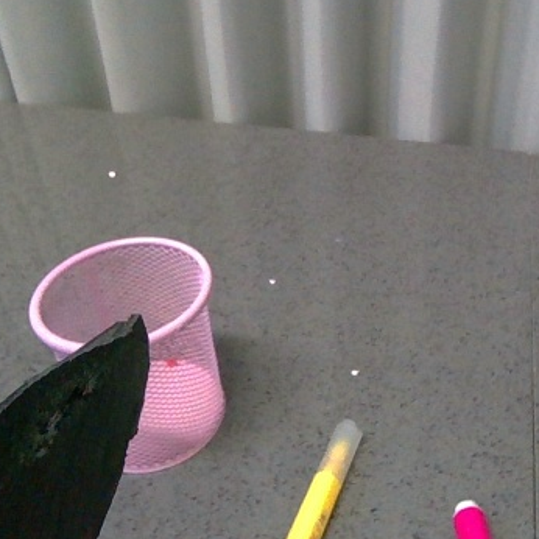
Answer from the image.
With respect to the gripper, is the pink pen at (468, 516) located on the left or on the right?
right

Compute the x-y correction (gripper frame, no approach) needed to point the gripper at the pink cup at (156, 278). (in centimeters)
11.7 centimeters left, 13.8 centimeters down

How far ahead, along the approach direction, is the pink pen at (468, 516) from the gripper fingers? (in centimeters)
11.0 centimeters

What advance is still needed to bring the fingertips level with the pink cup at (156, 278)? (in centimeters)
20.8 centimeters

